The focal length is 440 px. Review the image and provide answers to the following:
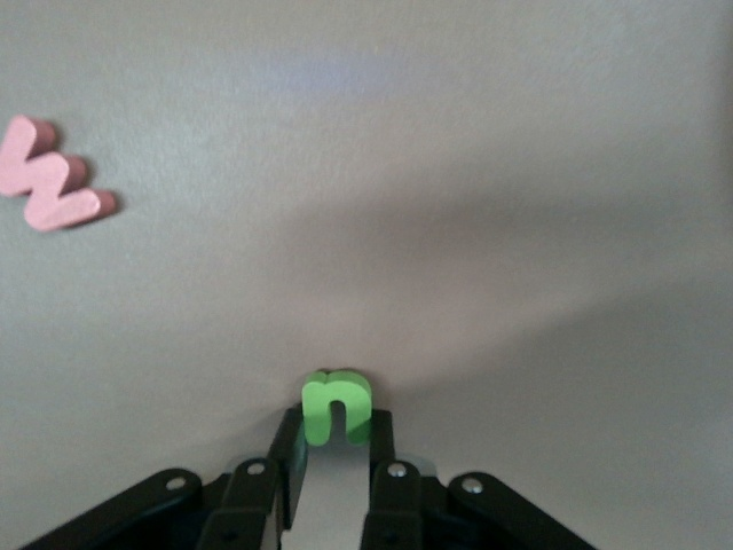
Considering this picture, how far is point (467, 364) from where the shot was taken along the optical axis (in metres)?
0.157

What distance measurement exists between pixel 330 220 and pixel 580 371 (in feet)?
0.338

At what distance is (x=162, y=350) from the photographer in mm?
158

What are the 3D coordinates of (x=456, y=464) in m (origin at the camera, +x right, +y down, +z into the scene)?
(0.033, 0.070, 0.165)

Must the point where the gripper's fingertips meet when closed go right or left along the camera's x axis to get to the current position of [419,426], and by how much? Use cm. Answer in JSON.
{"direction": "right", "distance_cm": 2.9}

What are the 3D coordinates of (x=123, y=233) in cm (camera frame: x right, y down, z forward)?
(-8.4, -1.5, 15.0)

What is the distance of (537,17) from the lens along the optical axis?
0.135 meters

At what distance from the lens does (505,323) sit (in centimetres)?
15.4

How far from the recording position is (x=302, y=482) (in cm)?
15.6

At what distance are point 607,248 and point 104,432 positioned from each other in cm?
19.3

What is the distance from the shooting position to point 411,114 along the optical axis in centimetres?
14.1

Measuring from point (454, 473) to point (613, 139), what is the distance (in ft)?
0.425

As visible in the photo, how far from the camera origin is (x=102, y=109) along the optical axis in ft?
0.466

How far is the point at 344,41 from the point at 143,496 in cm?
13.8

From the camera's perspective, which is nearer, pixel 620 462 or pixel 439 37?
pixel 439 37

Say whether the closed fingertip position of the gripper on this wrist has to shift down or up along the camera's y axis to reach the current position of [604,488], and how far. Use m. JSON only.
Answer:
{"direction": "down", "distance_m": 0.021}

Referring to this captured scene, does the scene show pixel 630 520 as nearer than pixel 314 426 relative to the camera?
No

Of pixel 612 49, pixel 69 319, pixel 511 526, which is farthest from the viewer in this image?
pixel 69 319

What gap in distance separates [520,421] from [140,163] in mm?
160

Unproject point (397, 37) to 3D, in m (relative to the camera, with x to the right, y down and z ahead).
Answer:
(0.009, -0.074, 0.136)

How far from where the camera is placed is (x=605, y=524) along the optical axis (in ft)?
0.556

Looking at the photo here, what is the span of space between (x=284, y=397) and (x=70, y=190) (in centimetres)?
10.0

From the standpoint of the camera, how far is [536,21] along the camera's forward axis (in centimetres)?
13.5

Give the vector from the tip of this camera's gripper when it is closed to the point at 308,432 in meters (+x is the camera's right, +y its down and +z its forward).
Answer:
(-0.010, -0.007, -0.014)

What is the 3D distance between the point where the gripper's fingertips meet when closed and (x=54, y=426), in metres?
0.108

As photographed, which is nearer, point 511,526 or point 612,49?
point 511,526

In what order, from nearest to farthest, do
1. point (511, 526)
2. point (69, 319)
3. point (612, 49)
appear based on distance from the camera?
point (511, 526), point (612, 49), point (69, 319)
